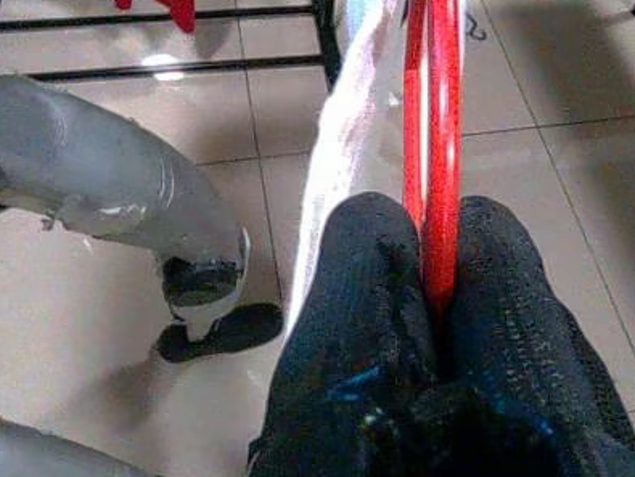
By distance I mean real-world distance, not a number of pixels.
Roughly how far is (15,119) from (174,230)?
6.96 inches

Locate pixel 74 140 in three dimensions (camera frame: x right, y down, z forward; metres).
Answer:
(-0.174, -0.072, 0.477)

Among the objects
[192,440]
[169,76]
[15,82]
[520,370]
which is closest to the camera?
[520,370]

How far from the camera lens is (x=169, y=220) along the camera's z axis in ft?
1.892

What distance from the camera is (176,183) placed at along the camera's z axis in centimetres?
56.8

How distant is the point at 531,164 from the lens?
1.195m

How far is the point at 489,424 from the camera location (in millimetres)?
61

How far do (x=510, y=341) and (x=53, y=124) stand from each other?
46.2 centimetres

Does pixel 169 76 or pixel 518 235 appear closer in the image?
pixel 518 235

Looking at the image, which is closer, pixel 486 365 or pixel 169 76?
pixel 486 365

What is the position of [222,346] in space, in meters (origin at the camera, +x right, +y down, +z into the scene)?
(-0.134, 0.152, 0.963)

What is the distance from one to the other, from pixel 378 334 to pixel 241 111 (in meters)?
1.187

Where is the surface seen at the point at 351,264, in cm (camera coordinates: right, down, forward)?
(0.4, 0.3, 7.3)

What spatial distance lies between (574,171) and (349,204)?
1.213 metres

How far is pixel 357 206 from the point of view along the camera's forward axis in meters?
0.085

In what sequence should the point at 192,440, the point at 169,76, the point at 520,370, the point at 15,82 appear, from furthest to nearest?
the point at 169,76
the point at 192,440
the point at 15,82
the point at 520,370

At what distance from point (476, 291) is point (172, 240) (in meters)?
0.558

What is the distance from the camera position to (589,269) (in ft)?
3.614

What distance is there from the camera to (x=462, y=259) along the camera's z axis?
0.250 feet

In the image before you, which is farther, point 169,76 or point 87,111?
point 169,76

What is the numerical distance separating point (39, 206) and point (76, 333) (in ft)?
1.871

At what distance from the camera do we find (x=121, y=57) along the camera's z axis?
1277mm

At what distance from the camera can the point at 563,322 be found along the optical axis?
0.223ft
